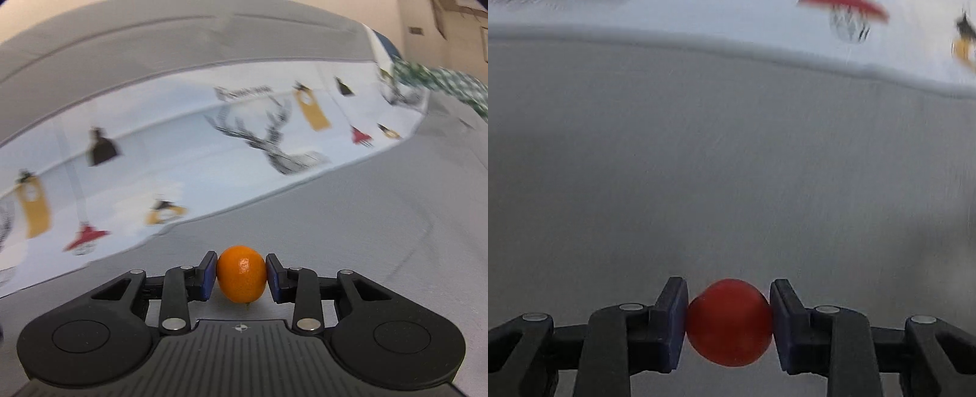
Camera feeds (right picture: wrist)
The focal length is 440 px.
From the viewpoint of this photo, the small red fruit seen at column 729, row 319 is 131 mm away.
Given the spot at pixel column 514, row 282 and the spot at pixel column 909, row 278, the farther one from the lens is the spot at pixel column 909, row 278.
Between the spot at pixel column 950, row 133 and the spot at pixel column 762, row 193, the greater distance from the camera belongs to the spot at pixel column 950, row 133.
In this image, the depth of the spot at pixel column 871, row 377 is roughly 73 mm.
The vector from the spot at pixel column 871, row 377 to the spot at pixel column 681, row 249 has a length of 161 mm.
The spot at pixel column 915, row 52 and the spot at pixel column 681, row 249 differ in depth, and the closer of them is the spot at pixel column 681, row 249.
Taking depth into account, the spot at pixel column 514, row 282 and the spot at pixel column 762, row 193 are 141 mm apart.
